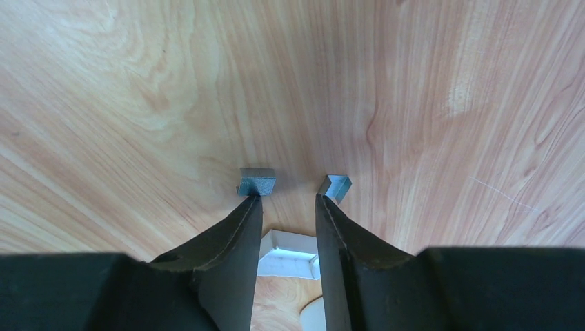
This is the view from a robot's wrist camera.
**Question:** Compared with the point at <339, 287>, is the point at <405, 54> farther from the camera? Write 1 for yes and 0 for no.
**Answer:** 1

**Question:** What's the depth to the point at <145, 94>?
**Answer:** 9.8 centimetres

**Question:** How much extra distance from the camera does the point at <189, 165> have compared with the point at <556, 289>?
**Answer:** 9.3 centimetres

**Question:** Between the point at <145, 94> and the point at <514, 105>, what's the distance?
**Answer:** 17.4 centimetres

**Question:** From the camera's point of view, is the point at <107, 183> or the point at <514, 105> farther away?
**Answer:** the point at <514, 105>

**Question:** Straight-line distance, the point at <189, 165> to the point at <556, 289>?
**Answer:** 11.7 centimetres

